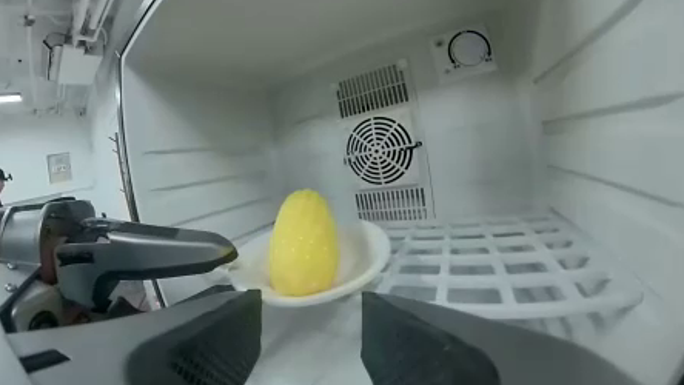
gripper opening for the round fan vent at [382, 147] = 0.081m.
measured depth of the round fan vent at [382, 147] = 0.271m.
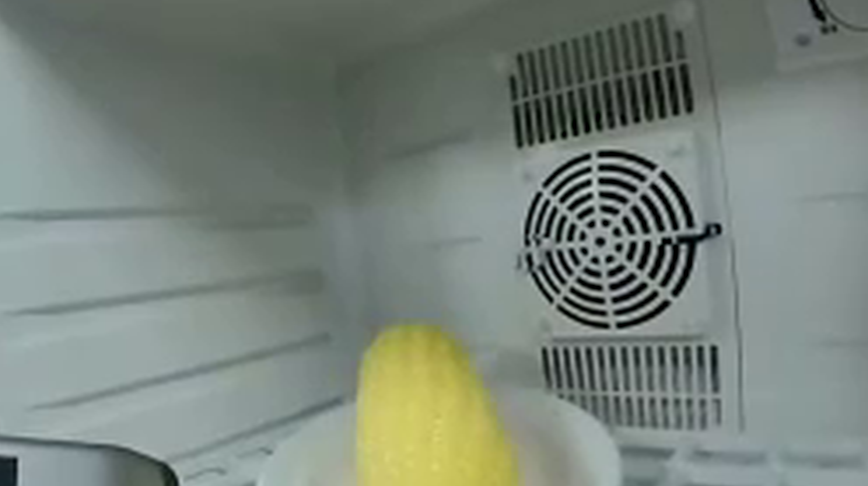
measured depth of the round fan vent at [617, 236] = 0.235m.
